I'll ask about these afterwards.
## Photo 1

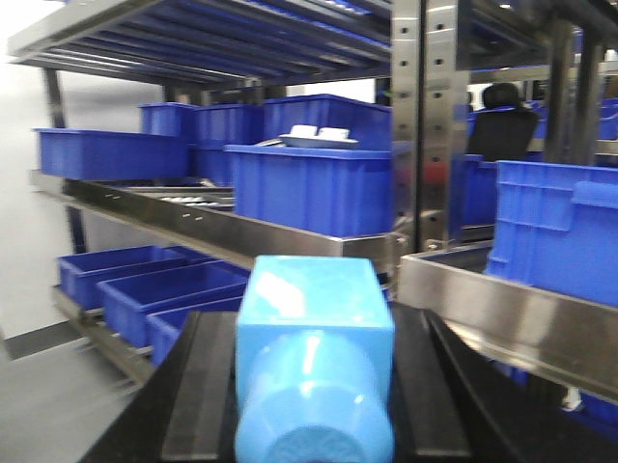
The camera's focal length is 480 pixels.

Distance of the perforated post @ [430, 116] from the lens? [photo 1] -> Approx. 81 cm.
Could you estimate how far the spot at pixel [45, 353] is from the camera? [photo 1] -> Approx. 227 cm.
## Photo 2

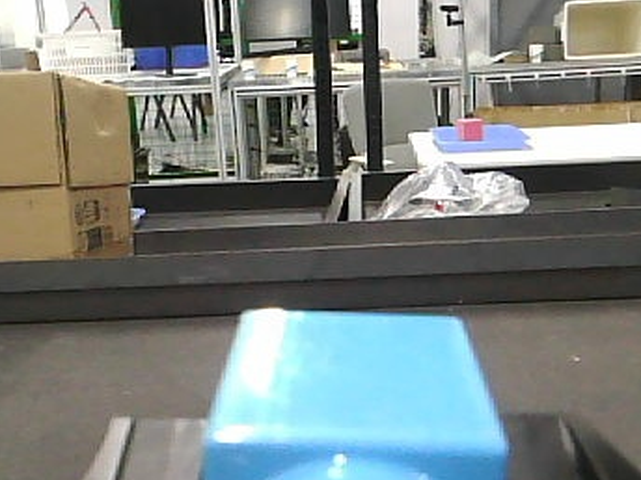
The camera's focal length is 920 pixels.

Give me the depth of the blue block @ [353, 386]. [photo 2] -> Approx. 10 cm.
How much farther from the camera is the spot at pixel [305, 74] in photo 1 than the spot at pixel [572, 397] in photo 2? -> 119 cm.
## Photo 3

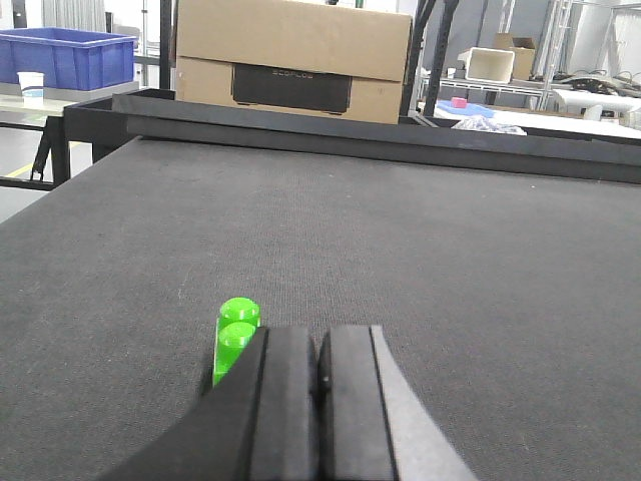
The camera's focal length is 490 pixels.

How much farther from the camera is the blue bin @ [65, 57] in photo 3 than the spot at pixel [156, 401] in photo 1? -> 139 cm.
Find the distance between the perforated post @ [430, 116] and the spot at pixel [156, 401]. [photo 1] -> Approx. 79 cm.
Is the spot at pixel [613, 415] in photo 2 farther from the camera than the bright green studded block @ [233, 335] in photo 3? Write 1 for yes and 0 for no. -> 1
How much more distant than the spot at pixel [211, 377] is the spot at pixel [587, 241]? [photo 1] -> Approx. 47 cm.
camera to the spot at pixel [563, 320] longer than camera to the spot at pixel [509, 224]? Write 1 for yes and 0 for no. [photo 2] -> 0
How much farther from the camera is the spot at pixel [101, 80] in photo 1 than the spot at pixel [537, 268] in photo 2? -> 125 cm.
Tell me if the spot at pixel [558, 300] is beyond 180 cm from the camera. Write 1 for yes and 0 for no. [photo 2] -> 0
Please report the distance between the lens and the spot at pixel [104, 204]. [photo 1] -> Approx. 152 cm.
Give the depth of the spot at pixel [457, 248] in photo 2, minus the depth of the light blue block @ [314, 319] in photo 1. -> 95 cm.
